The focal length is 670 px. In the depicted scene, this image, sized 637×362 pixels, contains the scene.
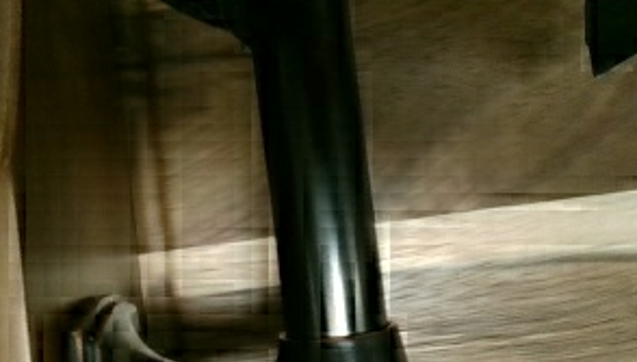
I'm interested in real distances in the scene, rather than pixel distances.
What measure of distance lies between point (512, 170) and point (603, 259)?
0.038 metres

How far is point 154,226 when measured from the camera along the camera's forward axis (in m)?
0.196

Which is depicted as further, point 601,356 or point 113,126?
point 601,356

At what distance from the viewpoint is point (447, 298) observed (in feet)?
0.664

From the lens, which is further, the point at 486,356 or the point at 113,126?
the point at 486,356

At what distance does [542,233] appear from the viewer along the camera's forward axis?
0.206 m

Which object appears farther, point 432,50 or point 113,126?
point 432,50

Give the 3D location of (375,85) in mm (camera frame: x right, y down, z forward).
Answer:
(17, -29, 203)

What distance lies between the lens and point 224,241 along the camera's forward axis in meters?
0.198

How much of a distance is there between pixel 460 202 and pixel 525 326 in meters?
0.042

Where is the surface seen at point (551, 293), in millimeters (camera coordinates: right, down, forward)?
(70, 34, 205)

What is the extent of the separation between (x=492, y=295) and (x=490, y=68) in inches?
2.71

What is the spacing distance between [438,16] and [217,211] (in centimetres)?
8.9

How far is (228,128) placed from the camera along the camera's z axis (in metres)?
0.199

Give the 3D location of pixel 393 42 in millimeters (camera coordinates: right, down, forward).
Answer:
(23, -42, 204)

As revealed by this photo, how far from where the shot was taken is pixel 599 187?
0.208m

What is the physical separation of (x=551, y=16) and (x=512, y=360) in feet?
0.345

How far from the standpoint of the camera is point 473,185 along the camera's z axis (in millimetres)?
204

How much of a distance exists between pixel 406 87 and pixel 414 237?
45mm

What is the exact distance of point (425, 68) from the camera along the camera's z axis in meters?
0.205

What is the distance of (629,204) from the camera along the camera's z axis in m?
0.208
